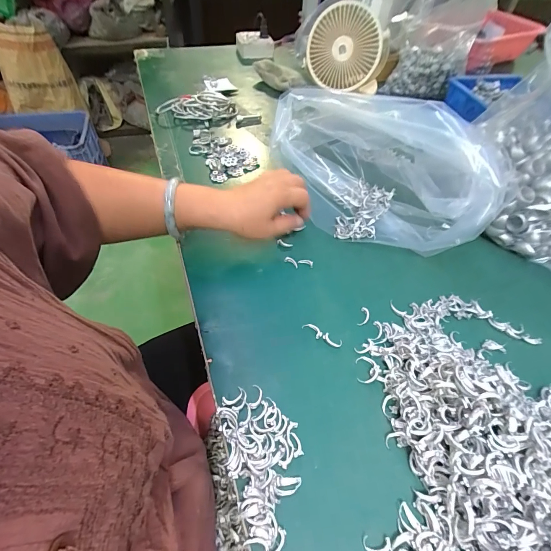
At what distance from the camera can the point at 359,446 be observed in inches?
10.72

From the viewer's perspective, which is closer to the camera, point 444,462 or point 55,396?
point 55,396

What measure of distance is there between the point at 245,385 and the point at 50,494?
0.566 ft

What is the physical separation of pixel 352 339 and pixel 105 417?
239mm

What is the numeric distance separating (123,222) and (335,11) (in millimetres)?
550

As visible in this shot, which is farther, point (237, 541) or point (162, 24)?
point (162, 24)

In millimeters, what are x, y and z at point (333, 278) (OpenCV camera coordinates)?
(73, 4, 392)

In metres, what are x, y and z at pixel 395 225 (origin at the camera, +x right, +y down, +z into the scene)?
(0.168, -0.069, 0.435)

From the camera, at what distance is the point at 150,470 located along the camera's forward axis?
0.686ft

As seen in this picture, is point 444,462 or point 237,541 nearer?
point 444,462

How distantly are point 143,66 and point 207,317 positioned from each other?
2.280 ft

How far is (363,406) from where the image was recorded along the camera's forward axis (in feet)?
0.96

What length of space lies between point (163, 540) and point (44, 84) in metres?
1.66

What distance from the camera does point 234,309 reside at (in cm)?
35.3

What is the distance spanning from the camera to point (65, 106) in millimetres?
1385

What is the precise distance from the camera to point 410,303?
14.47 inches

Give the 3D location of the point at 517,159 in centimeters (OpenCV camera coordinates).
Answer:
(33.3, -16.0, 42.9)

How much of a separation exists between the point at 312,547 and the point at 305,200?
0.32 meters

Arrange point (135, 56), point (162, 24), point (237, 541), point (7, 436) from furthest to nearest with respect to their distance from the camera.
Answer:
1. point (162, 24)
2. point (135, 56)
3. point (237, 541)
4. point (7, 436)

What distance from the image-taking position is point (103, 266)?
4.317ft

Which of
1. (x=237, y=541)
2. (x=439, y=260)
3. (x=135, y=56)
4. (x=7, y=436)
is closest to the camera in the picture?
(x=7, y=436)

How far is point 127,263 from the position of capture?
1.33m

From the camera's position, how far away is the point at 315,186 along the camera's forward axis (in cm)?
48.1
